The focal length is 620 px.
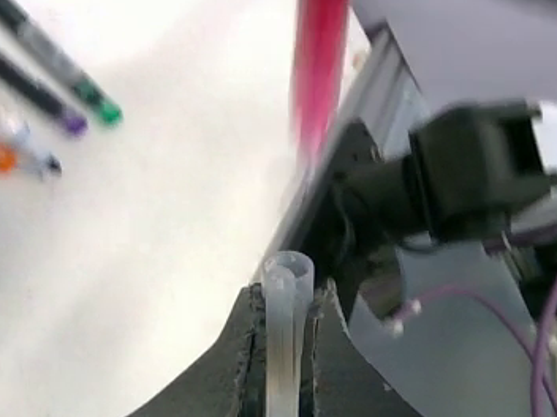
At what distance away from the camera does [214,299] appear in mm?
340

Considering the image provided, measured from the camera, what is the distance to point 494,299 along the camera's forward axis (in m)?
0.75

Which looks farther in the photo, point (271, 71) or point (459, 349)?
point (459, 349)

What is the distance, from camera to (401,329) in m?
0.50

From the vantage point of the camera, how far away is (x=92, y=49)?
0.31 meters

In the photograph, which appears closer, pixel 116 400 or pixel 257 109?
pixel 116 400

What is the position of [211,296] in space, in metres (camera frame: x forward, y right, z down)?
(0.338, -0.036, 0.047)

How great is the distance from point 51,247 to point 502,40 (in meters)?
0.55

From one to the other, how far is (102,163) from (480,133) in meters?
0.23

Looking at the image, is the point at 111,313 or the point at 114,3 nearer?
the point at 111,313

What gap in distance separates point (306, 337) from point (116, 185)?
21.1 centimetres

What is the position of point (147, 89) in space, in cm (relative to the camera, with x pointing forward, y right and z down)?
(34.0, -7.0, -6.5)

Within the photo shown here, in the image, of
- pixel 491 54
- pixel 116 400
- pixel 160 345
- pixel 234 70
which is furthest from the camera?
pixel 491 54

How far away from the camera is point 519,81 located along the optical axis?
67.4 centimetres

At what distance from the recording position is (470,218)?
1.249 ft

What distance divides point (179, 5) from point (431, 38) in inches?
14.87

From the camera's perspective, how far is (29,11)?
0.944 feet

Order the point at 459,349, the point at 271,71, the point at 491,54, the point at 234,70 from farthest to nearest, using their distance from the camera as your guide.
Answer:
the point at 491,54, the point at 459,349, the point at 271,71, the point at 234,70

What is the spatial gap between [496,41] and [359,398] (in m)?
0.65

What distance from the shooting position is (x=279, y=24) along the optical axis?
48.3 cm

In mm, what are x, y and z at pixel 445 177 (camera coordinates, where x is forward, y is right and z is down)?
(384, 106, -20)

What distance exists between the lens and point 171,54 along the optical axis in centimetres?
36.3

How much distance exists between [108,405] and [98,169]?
10.6 cm
